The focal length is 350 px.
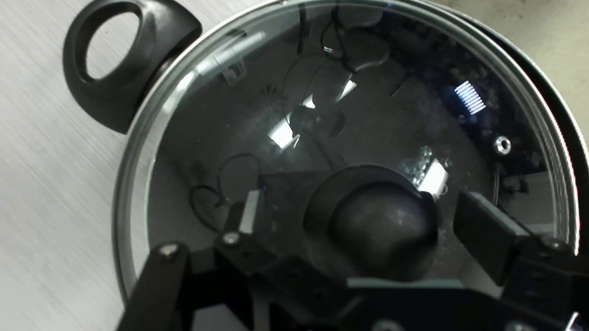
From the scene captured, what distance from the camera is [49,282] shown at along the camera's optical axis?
300 millimetres

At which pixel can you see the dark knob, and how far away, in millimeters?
(383, 226), 146 millimeters

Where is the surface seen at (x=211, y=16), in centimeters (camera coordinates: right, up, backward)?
(-7.1, 12.7, -29.7)

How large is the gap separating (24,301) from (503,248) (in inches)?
14.36

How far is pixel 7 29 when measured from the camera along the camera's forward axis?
0.987 feet

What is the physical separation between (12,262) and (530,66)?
41.0 centimetres

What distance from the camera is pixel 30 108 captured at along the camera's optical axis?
30.1 centimetres

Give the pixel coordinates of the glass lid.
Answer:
[340,144]

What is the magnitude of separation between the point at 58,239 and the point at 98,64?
15.4 centimetres

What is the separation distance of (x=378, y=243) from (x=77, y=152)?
27.3cm

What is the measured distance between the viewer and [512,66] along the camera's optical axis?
189 mm

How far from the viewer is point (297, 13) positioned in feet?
0.660

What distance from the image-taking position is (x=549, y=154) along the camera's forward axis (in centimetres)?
18.7

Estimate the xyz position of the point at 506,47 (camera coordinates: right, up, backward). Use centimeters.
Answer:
(11.5, 6.4, -19.0)

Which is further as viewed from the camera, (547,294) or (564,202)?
(564,202)

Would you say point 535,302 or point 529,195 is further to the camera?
point 529,195

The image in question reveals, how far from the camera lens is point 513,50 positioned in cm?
18.8

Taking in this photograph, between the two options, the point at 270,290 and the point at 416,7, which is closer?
the point at 270,290

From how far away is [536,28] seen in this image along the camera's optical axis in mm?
1162
